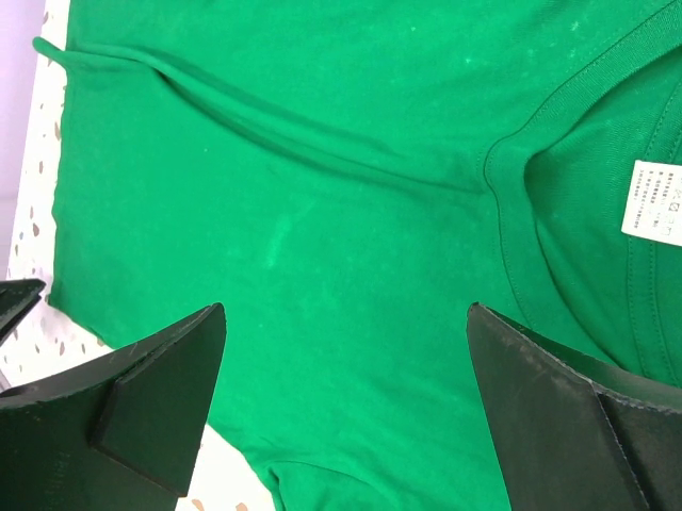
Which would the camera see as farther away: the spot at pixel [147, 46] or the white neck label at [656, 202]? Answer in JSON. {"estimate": "spot at pixel [147, 46]"}
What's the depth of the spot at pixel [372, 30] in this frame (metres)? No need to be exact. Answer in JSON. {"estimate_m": 0.25}
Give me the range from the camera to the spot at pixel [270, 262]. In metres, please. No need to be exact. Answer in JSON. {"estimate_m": 0.30}
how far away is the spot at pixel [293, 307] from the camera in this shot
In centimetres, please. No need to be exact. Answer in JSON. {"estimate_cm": 29}
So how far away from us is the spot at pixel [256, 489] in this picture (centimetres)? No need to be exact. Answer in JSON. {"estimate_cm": 32}
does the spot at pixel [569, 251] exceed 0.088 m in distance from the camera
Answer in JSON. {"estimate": true}
